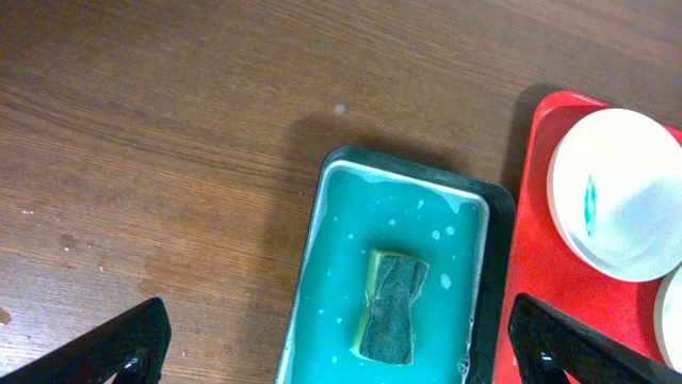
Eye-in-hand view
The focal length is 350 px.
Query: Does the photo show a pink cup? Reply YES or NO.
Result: NO.
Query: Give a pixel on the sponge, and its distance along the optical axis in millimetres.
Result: column 392, row 305, 309 millimetres
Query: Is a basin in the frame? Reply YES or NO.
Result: YES.
